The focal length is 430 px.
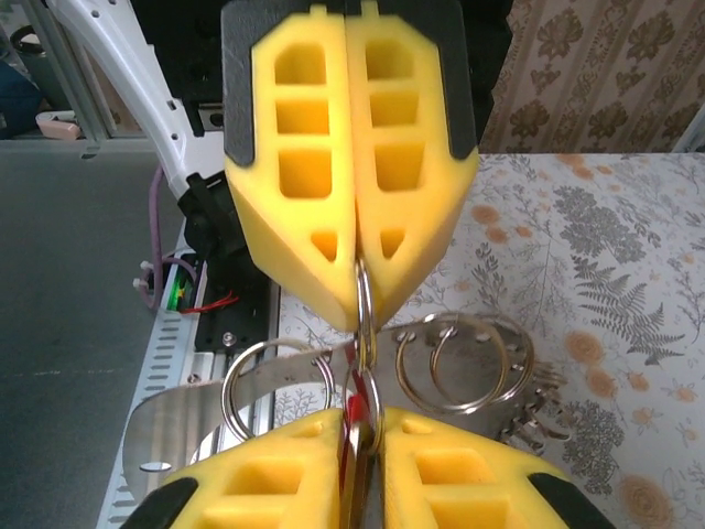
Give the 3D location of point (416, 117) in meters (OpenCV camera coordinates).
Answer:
(0.013, -0.031, 0.090)

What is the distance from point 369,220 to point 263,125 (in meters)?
0.028

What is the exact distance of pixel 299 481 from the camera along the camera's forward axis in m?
0.071

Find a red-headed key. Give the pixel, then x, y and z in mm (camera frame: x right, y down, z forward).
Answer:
(355, 410), at (0, 28, 83)

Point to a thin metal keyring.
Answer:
(362, 295)

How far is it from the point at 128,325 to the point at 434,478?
45.4cm

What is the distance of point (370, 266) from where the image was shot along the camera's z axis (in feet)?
0.266

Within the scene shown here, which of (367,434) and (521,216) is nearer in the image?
(367,434)

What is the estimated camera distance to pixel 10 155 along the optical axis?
636 millimetres

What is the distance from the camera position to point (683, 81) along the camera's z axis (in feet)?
2.285

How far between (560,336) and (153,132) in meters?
0.449

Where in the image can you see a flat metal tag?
(164, 424)

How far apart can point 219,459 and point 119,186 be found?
62.7 centimetres

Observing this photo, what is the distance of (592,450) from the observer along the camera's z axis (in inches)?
14.98

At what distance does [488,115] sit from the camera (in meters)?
0.142

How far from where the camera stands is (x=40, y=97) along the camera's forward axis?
0.675 meters

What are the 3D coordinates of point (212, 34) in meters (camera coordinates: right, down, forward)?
(-0.038, -0.060, 0.112)

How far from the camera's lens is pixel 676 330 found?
1.547 feet

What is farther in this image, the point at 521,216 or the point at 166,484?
the point at 521,216

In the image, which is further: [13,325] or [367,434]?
[13,325]
